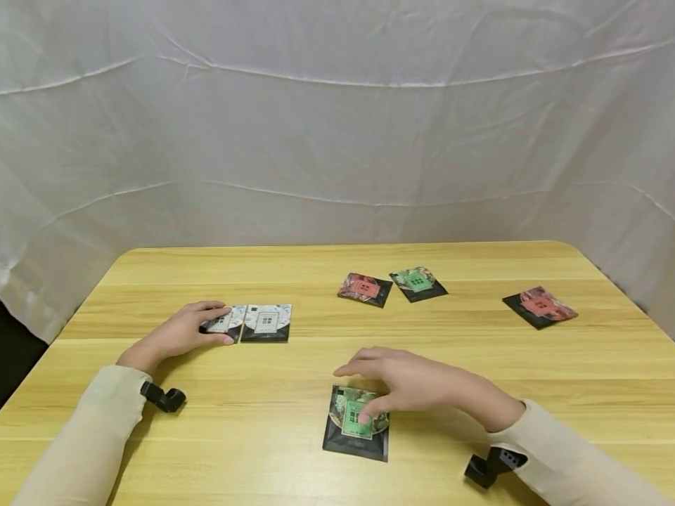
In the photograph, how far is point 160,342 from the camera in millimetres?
456

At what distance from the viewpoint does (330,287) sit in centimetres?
66.0

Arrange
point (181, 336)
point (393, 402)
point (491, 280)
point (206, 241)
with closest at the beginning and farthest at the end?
1. point (393, 402)
2. point (181, 336)
3. point (491, 280)
4. point (206, 241)

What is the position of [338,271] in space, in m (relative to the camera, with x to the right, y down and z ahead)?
(0.001, 0.042, 0.700)

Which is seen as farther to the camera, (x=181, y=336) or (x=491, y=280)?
(x=491, y=280)

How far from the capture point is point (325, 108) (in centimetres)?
57.2

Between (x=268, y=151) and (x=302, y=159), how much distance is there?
0.219ft

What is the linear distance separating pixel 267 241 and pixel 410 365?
1.552 feet

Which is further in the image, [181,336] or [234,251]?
[234,251]

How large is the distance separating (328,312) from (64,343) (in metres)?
0.456

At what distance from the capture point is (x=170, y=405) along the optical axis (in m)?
0.430

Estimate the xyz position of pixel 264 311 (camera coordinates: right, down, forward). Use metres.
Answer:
(-0.134, 0.118, 0.604)

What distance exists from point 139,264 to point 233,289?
22.2 cm

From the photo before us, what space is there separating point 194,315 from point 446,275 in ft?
1.588

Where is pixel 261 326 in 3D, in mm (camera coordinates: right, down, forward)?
(-132, 140, 570)

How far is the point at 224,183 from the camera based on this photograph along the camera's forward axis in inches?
26.05

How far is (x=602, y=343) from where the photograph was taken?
1.842ft

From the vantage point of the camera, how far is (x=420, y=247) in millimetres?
762

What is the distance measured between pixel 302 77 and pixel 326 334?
467 millimetres

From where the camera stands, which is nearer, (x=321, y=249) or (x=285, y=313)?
(x=285, y=313)

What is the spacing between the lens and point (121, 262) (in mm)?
682

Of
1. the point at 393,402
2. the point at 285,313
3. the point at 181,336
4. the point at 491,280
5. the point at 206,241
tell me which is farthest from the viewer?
the point at 206,241

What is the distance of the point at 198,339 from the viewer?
0.514 m
